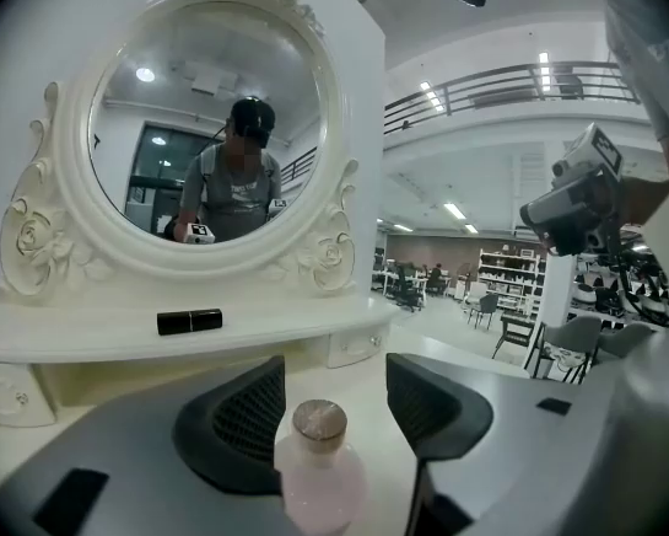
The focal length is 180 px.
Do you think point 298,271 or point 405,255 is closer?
point 298,271

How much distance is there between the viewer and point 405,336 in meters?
0.431

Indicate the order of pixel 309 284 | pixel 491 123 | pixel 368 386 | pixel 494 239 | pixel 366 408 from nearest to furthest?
pixel 366 408, pixel 368 386, pixel 309 284, pixel 491 123, pixel 494 239

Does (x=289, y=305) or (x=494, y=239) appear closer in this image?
(x=289, y=305)

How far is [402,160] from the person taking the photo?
2372mm

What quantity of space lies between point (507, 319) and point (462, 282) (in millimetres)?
3281

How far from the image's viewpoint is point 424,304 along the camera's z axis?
15.097 feet

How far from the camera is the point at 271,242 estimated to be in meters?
0.305

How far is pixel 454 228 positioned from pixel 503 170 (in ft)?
8.885

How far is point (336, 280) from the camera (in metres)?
0.407

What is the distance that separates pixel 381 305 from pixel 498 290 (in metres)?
5.798

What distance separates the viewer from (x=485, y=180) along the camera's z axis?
239.2 cm

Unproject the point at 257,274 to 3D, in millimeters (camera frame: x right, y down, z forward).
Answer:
(-128, 11, 295)

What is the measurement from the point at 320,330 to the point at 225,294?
6.12 inches

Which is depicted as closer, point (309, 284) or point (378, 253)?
point (309, 284)

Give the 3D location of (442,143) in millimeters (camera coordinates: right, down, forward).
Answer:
(1371, -1602, 1899)

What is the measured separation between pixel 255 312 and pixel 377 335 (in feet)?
0.689

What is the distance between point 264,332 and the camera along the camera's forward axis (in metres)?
0.200

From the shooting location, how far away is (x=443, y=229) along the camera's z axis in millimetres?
4625

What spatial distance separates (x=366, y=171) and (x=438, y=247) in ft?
17.133

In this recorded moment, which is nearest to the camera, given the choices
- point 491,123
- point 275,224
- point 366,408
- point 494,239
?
point 366,408

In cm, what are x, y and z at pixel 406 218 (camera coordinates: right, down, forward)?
(183.6, -126.9, 443.8)

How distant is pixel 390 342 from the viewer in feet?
1.273
